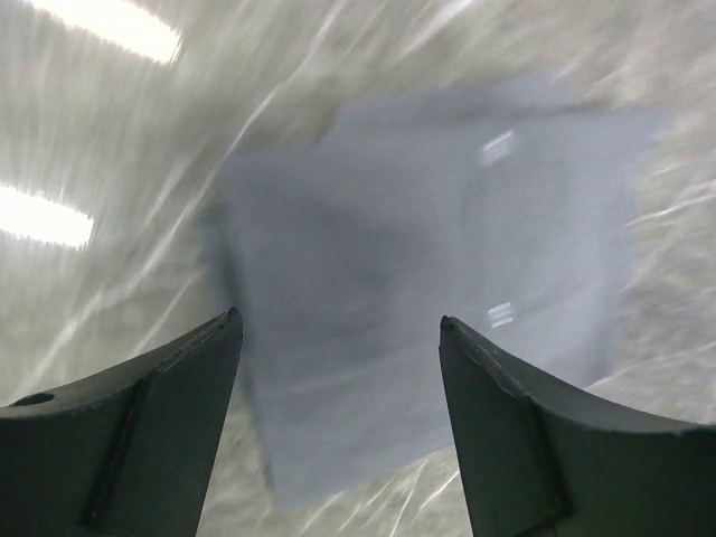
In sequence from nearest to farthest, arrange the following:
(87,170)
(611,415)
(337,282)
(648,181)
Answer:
(611,415)
(87,170)
(337,282)
(648,181)

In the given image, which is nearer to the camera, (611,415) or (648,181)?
(611,415)

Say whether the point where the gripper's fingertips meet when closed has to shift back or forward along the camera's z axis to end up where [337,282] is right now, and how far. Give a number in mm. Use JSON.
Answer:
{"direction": "forward", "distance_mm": 97}

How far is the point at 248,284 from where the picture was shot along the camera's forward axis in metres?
0.226

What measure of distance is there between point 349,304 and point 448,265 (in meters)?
0.067

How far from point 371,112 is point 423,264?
9.4 centimetres

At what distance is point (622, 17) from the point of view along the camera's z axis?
25.7 cm

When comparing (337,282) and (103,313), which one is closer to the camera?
(103,313)

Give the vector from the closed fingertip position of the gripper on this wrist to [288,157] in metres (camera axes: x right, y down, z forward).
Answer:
(-0.027, -0.073, 0.062)

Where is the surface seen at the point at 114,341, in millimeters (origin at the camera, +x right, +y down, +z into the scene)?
(-117, 34, 210)

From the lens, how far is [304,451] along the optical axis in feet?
0.919

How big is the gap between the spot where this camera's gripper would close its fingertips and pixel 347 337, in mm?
114

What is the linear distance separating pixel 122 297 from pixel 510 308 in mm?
241

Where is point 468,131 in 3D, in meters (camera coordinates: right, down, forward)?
(0.063, -0.078, 0.244)

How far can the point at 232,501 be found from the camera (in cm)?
27.2

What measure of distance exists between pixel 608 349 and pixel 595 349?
0.016 metres

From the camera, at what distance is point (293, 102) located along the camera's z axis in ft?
0.668

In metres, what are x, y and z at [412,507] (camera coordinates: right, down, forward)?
(0.044, 0.186, 0.342)

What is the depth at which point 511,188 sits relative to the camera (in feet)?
0.885

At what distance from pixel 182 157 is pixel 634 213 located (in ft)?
1.022

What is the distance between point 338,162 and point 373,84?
0.041m

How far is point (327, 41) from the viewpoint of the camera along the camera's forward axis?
0.200 meters

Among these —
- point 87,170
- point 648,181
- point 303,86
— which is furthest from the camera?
point 648,181

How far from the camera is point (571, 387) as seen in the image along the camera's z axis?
0.285 feet

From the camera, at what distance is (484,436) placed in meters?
0.098

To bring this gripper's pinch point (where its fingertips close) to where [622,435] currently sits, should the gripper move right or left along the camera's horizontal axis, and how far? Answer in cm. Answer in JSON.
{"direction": "right", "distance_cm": 3.5}

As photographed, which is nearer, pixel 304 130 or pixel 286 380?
pixel 304 130
